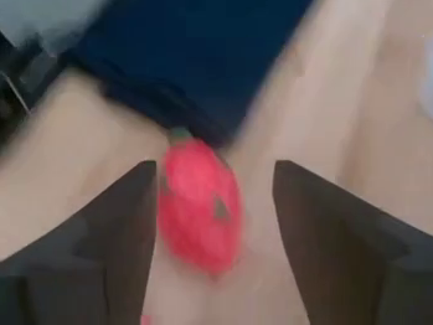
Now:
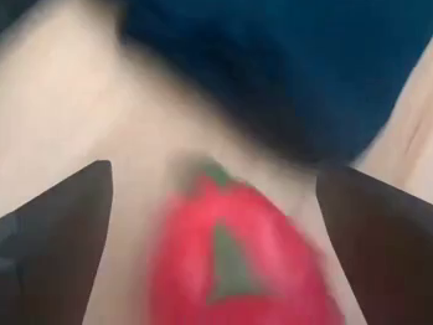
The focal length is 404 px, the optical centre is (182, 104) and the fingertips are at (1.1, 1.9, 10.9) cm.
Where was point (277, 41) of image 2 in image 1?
[186, 87]
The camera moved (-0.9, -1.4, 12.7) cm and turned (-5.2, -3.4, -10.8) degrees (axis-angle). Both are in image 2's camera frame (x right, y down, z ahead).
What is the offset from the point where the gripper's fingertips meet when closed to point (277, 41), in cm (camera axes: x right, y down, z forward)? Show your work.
In image 1: (186, 87)
Lens distortion: small
Without the rotation = (186, 87) rotated by (5.2, 3.4, 10.8) degrees = (217, 53)
Disparity in x = 217 - 277 = -60 px
Pixels from centre = 217 - 182 = 35 px
Depth = (focal length × move right - pixels from centre × move ahead) / disparity = (404 × (-0.9) - 35 × 12.7) / (-60) = (-363.6 - 444.5) / (-60) = -808.1 / (-60) = 13.5 cm
Right of the camera = (x - centre x) × depth / focal length = (277 - 182) × 13.5 / 404 = 3.2 cm
Down from the camera = (y - centre y) × depth / focal length = (41 - 104) × 13.5 / 404 = -2.1 cm
From the fingertips = (right, down, depth) - fingertips = (3.2, -2.1, 13.5) - (1.1, 1.9, 10.9) = (2.1, -4.0, 2.6) cm
Would the fingertips close on that exact spot? no
